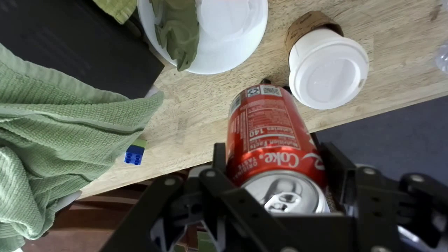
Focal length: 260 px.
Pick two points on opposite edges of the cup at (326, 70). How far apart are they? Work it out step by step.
Actual size: about 12.6 cm
Edge pixels: (287, 34), (355, 96)
Apparent size = sqrt((355 - 287)^2 + (96 - 34)^2) = 92 px
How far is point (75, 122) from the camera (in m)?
0.22
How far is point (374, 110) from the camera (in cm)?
48.9
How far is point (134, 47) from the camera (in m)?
0.34
